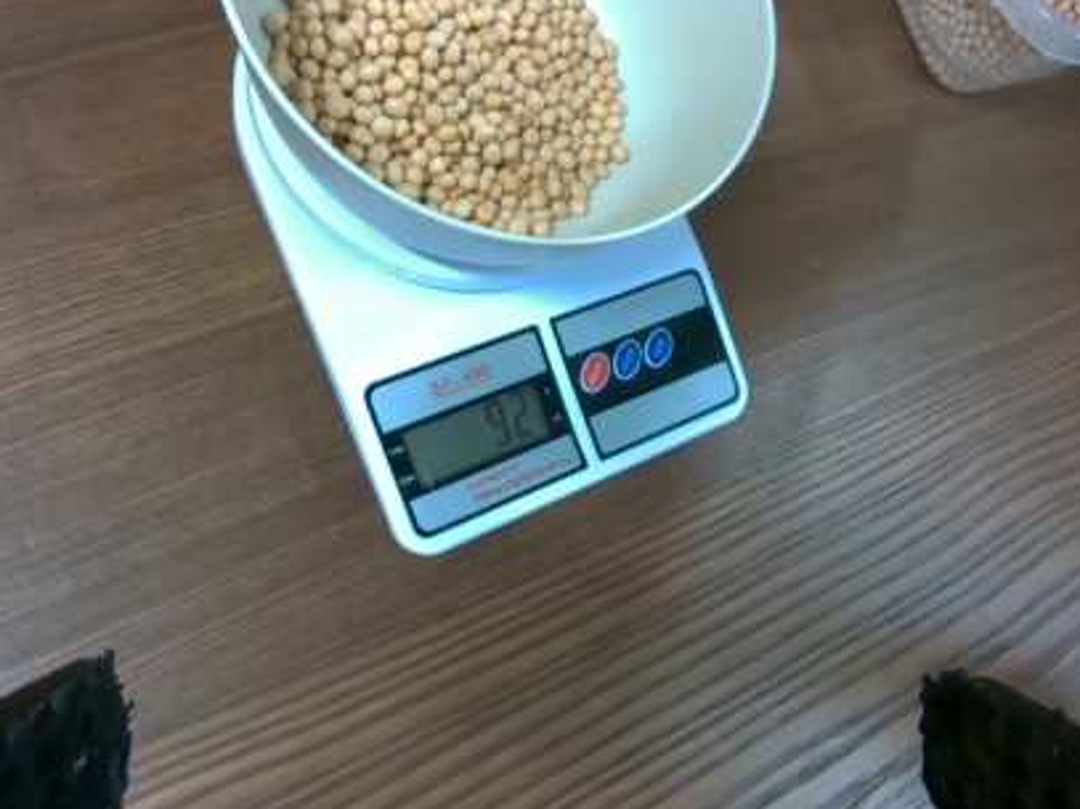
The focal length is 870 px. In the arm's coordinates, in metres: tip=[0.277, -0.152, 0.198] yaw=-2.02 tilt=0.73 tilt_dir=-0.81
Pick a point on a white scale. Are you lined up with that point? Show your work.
White scale: pixel (558, 407)
Going straight down, the gripper lands at: (356, 633)
Gap right in the picture ~ 0.066 m
Gap up in the picture ~ 0.080 m
Picture right, in the arm's axes = (cos(yaw), sin(yaw)) = (cos(-2.02), sin(-2.02)) = (-0.434, -0.901)
Picture up, in the arm's axes = (-sin(yaw), cos(yaw)) = (0.901, -0.434)
Move = gap right * picture right + gap up * picture up = 0.066 * (-0.434, -0.901) + 0.080 * (0.901, -0.434) = (0.043, -0.094) m
New position = tip + move = (0.277, -0.152) + (0.043, -0.094) = (0.320, -0.246) m
Distance to move = sqrt(0.043**2 + (-0.094)**2) = 0.103 m
Lined up (within 0.02 m)? 0.103 >= 0.02, so no
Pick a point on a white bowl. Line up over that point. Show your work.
White bowl: pixel (717, 88)
Going straight down, the gripper lands at: (356, 633)
Gap right in the picture ~ 0.100 m
Gap up in the picture ~ 0.176 m
Picture right, in the arm's axes = (cos(yaw), sin(yaw)) = (cos(-2.02), sin(-2.02)) = (-0.434, -0.901)
Picture up, in the arm's axes = (-sin(yaw), cos(yaw)) = (0.901, -0.434)
Move = gap right * picture right + gap up * picture up = 0.100 * (-0.434, -0.901) + 0.176 * (0.901, -0.434) = (0.115, -0.166) m
New position = tip + move = (0.277, -0.152) + (0.115, -0.166) = (0.392, -0.318) m
Distance to move = sqrt(0.115**2 + (-0.166)**2) = 0.202 m
Lined up already (within 0.02 m)? 0.202 >= 0.02, so no
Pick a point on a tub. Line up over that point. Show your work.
Tub: pixel (969, 25)
Going straight down, the gripper lands at: (356, 633)
Gap right in the picture ~ 0.258 m
Gap up in the picture ~ 0.269 m
Picture right, in the arm's axes = (cos(yaw), sin(yaw)) = (cos(-2.02), sin(-2.02)) = (-0.434, -0.901)
Picture up, in the arm's axes = (-sin(yaw), cos(yaw)) = (0.901, -0.434)
Move = gap right * picture right + gap up * picture up = 0.258 * (-0.434, -0.901) + 0.269 * (0.901, -0.434) = (0.130, -0.349) m
New position = tip + move = (0.277, -0.152) + (0.130, -0.349) = (0.407, -0.501) m
Distance to move = sqrt(0.130**2 + (-0.349)**2) = 0.372 m
Lined up already (within 0.02 m)? 0.372 >= 0.02, so no
